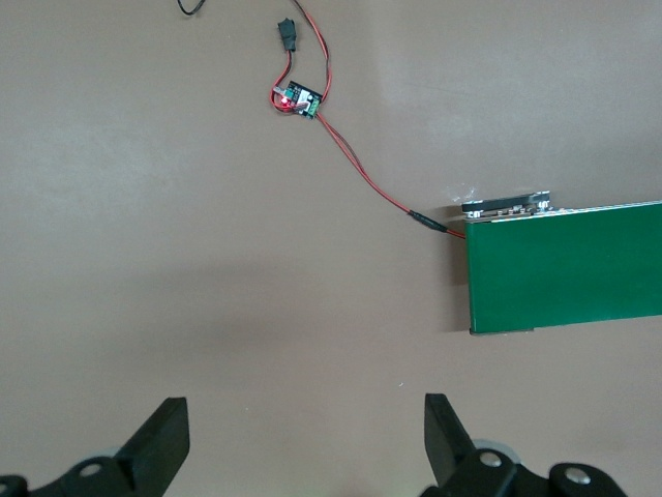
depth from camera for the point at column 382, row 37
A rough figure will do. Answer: 53 centimeters from the camera.
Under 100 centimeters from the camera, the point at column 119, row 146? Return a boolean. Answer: true
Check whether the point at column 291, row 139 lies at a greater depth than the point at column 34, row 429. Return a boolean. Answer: false
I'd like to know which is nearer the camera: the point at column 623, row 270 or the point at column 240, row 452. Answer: the point at column 623, row 270
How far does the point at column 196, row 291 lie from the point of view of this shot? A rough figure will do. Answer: It's about 61 centimeters away.
